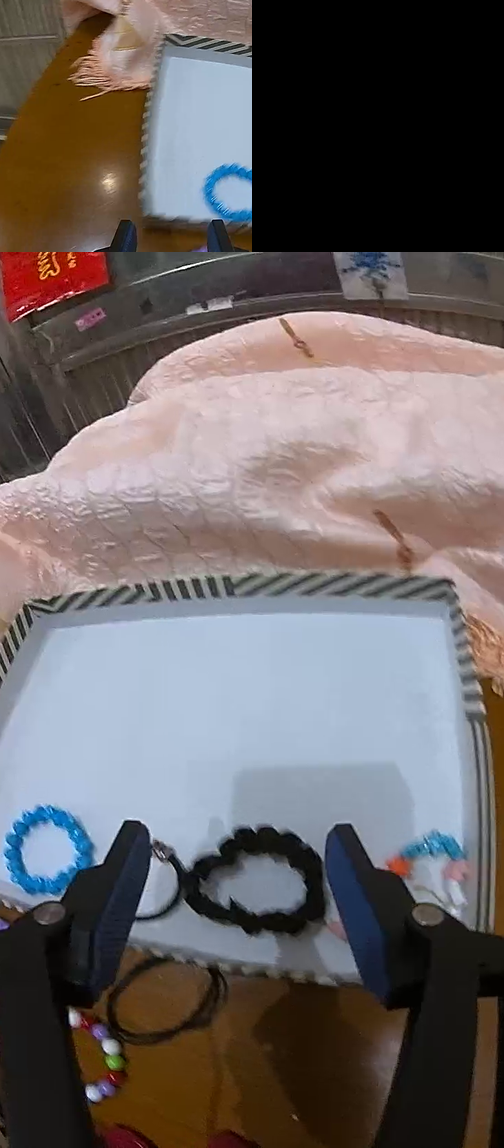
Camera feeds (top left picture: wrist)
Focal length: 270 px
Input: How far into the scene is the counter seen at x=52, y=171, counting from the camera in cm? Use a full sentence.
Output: Seen from the camera, the counter seen at x=52, y=171 lies at a depth of 25.6 centimetres.
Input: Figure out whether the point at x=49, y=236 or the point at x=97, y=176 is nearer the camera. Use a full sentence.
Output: Looking at the point at x=97, y=176 and the point at x=49, y=236, the camera sits closer to the point at x=49, y=236.
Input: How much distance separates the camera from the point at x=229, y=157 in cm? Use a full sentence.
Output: The z-distance from the camera to the point at x=229, y=157 is 24.7 centimetres.
